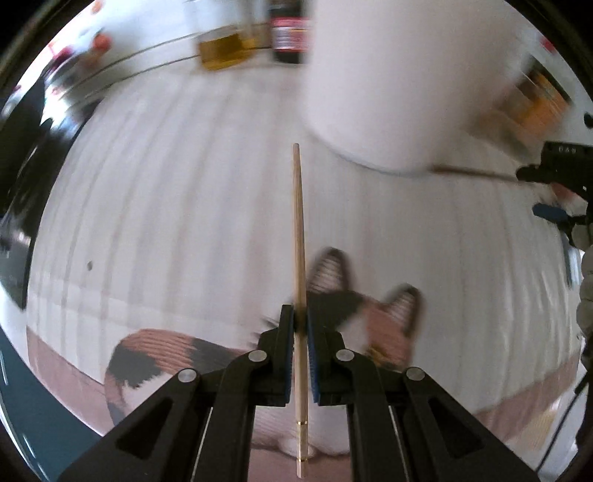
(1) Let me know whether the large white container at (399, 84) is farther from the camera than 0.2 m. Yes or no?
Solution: No
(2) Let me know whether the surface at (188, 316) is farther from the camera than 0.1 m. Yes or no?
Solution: Yes
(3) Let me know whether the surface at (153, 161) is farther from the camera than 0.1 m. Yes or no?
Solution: Yes
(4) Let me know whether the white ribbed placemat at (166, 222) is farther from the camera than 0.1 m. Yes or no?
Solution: Yes
